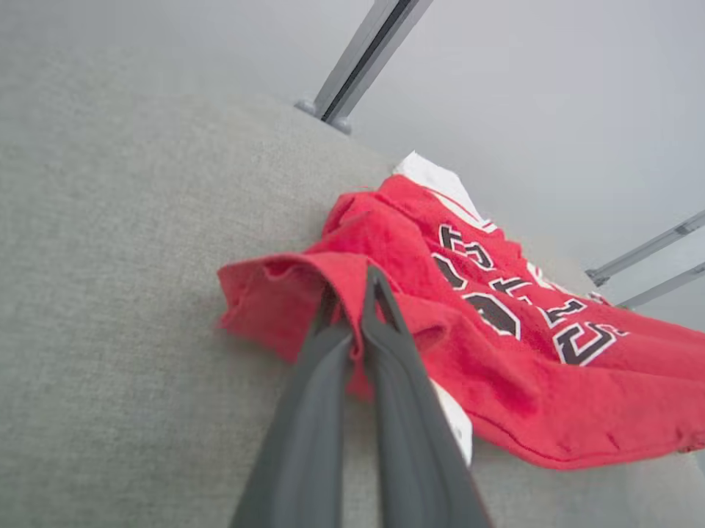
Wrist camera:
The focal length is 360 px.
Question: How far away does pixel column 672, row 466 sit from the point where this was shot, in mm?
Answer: I'd estimate 351 mm.

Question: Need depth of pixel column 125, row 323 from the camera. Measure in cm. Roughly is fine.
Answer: 15 cm.

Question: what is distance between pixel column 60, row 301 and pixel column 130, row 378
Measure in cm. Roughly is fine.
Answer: Just about 4 cm.

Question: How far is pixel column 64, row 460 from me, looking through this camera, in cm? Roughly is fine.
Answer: It's 12 cm away.

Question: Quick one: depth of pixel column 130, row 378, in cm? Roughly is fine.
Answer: Roughly 14 cm from the viewpoint.

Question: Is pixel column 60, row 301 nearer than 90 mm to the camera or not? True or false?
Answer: false

